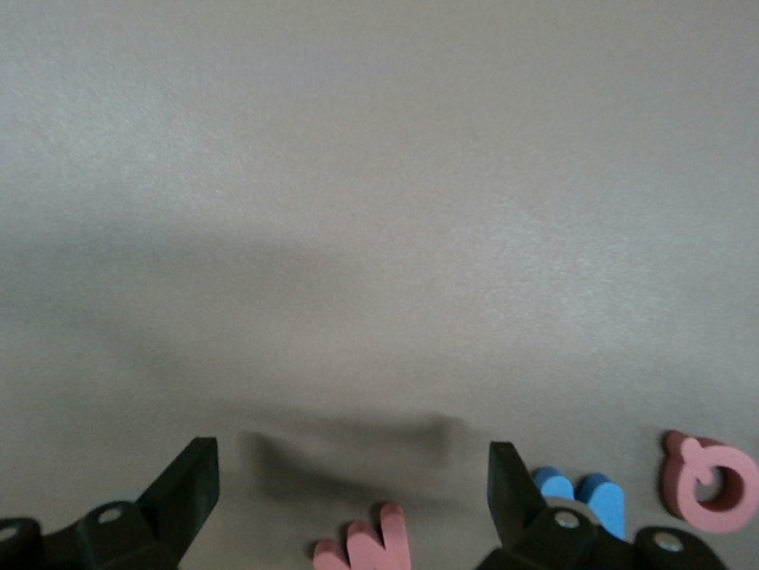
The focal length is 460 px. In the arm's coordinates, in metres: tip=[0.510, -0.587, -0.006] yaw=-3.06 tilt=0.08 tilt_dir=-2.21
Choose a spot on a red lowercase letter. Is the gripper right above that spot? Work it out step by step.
Red lowercase letter: at (368, 542)
Where the gripper would land: (354, 461)
Error right in the image ≈ 0.005 m
Error up in the image ≈ -0.026 m
Image right, in the arm's axes = (cos(yaw), sin(yaw)) = (cos(-3.06), sin(-3.06)) = (-0.997, -0.082)
Image up, in the arm's axes = (-sin(yaw), cos(yaw)) = (0.082, -0.997)
Move = error right * image right + error up * image up = 0.005 * (-0.997, -0.082) + (-0.026) * (0.082, -0.997) = (-0.007, 0.026) m
Goal = tip + move = (0.510, -0.587) + (-0.007, 0.026) = (0.503, -0.561) m
Length of the move = sqrt((-0.007)^2 + 0.026^2) = 0.027 m
Lined up (within 0.02 m)? 0.027 >= 0.02, so no
